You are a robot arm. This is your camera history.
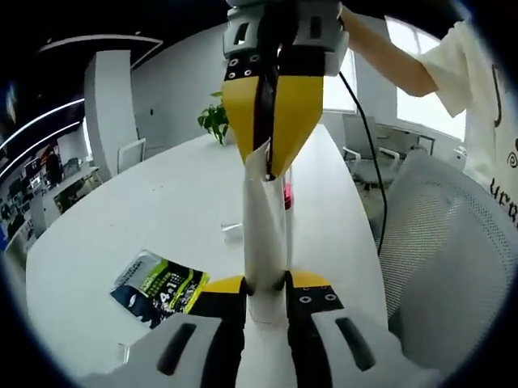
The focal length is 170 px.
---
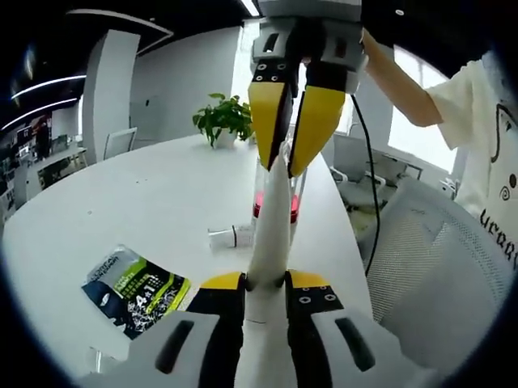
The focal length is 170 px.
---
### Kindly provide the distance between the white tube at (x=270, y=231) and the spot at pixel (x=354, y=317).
Straight line: 5.7 cm.

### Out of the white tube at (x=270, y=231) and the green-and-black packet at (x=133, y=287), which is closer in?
The white tube is closest.

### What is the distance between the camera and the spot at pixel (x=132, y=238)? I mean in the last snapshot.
Depth: 23.3 cm.

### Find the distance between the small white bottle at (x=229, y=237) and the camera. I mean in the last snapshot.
It's about 25.1 cm away.

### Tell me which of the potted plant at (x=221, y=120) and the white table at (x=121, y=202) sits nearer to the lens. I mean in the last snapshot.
The nearer one is the white table.

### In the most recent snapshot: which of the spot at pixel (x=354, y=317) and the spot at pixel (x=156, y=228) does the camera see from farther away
I think the spot at pixel (x=156, y=228).

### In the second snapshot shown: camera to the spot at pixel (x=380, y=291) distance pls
It's roughly 17.6 cm from the lens.

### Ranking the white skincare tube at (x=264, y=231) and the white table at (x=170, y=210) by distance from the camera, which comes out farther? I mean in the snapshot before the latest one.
The white table is farther.

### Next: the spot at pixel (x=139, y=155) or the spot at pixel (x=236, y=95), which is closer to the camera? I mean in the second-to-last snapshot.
It's the spot at pixel (x=236, y=95).

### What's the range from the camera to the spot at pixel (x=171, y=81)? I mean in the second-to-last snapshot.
It's 218.3 cm away.

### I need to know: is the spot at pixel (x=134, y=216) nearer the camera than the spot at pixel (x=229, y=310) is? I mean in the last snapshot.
No.

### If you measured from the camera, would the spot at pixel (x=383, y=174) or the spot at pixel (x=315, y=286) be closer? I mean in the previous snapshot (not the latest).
I'd say the spot at pixel (x=315, y=286).

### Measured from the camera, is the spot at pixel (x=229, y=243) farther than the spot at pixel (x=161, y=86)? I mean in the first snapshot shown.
No.

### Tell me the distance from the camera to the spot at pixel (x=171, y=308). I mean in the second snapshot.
Maybe 14.3 cm.

